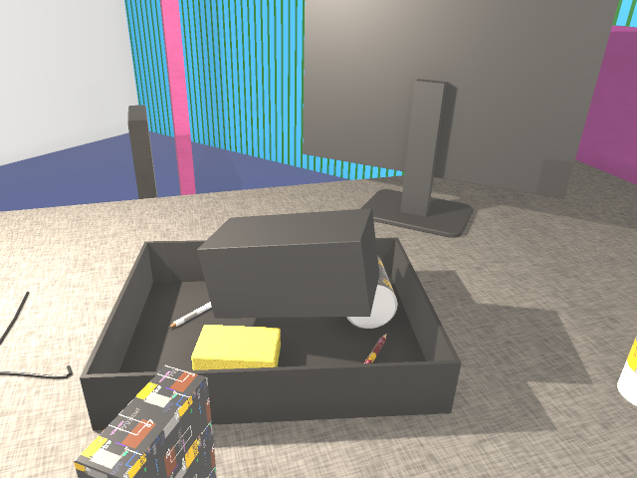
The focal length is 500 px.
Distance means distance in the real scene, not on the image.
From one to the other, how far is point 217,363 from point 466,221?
0.63m

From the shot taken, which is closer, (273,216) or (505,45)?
(273,216)

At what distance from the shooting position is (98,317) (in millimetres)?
718

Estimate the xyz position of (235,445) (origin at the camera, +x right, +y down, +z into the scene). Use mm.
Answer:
(-88, 219, 527)

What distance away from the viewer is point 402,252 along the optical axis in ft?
2.50

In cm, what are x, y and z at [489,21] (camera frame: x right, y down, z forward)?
(29.8, -38.0, 86.8)

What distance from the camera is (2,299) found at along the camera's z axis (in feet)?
2.46

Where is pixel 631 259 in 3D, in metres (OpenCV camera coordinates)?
(0.580, 0.038, 0.921)

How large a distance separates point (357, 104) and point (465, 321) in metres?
0.52

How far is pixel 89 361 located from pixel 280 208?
610 mm

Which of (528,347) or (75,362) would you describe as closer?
(75,362)

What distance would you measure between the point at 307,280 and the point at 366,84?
0.56m

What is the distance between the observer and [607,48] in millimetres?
1313

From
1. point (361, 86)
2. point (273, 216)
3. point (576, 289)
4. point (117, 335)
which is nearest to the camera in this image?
point (117, 335)

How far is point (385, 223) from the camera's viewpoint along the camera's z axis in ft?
3.36

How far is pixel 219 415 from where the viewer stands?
54.5 centimetres

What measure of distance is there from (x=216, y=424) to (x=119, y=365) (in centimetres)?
15.9

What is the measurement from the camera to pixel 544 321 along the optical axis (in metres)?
0.74

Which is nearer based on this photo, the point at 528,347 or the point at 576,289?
the point at 528,347

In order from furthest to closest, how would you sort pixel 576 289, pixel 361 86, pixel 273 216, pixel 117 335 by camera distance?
pixel 361 86, pixel 576 289, pixel 273 216, pixel 117 335

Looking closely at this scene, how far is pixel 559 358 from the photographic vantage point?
0.67 meters

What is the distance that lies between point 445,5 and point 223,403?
76.4 centimetres

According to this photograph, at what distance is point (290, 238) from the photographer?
23.61 inches
